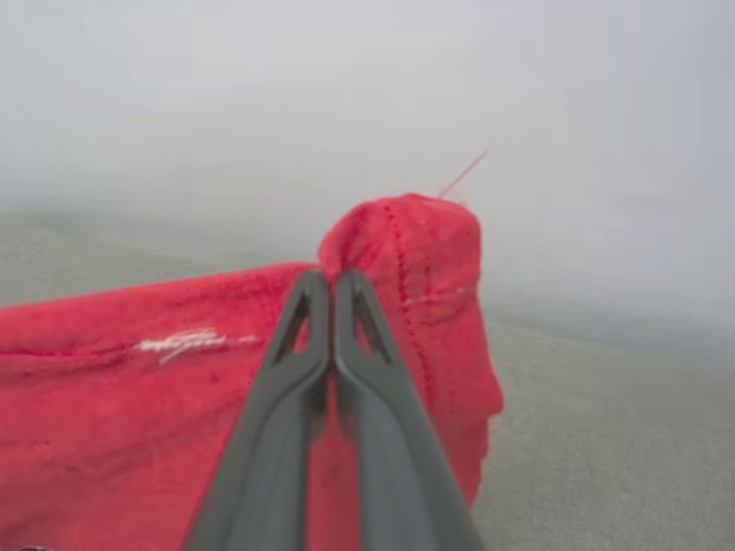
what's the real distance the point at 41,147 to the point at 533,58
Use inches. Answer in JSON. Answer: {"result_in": 25.1}
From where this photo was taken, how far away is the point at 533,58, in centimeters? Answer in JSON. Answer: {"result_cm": 42.7}
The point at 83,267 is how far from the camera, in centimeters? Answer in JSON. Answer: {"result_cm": 54.8}
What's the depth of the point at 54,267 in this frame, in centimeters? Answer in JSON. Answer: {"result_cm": 54.5}
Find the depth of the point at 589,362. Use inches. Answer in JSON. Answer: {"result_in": 18.0}
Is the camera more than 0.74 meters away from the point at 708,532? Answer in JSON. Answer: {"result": false}
